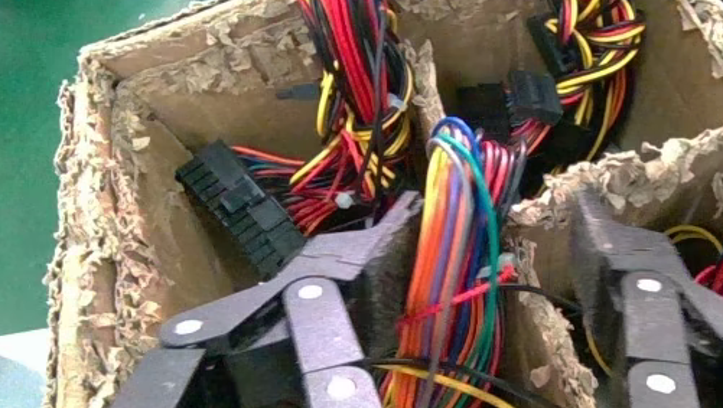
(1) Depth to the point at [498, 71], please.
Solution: 247 millimeters
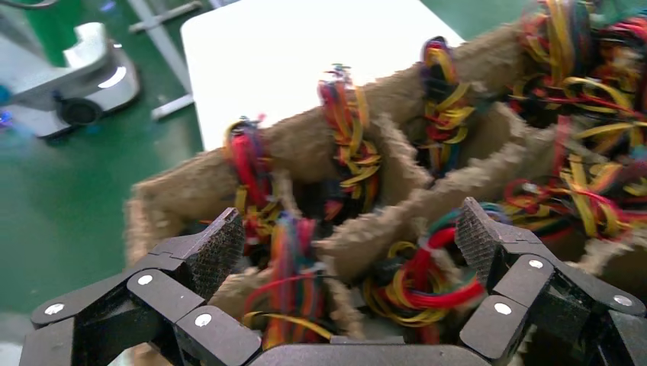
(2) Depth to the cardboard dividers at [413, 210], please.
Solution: 234 millimeters
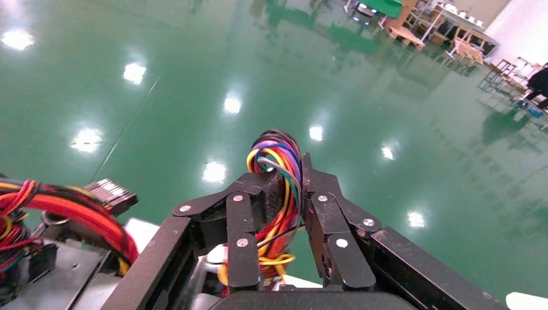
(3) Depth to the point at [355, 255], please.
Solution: 86 millimeters
